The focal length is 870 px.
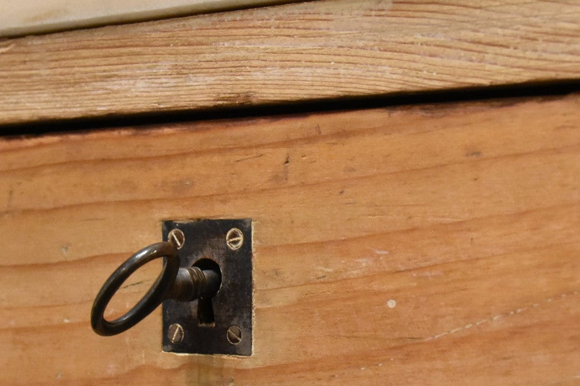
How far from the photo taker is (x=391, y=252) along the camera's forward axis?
27 centimetres

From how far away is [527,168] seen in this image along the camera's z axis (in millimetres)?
248

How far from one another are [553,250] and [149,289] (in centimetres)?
14

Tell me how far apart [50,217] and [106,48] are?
2.6 inches

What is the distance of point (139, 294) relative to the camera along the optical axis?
0.31m

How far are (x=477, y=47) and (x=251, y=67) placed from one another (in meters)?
0.08

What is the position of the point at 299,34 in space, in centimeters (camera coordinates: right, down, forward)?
(0, -5, 29)

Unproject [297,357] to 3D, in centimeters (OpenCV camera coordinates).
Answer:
(0, 5, 28)

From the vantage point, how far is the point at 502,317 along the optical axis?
9.8 inches

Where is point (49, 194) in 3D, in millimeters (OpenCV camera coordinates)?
(-88, 1, 328)

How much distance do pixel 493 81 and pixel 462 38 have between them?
0.7 inches

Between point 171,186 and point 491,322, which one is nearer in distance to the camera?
point 491,322

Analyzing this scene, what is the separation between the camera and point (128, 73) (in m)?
0.32

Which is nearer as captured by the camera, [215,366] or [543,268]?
[543,268]

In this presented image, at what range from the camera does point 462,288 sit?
0.84ft

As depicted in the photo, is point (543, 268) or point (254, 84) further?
point (254, 84)

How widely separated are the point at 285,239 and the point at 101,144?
8cm

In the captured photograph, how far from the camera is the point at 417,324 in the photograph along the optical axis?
261mm

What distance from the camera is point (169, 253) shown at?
0.92 feet

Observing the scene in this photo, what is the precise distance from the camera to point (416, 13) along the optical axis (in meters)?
0.27

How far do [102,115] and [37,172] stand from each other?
0.04 metres
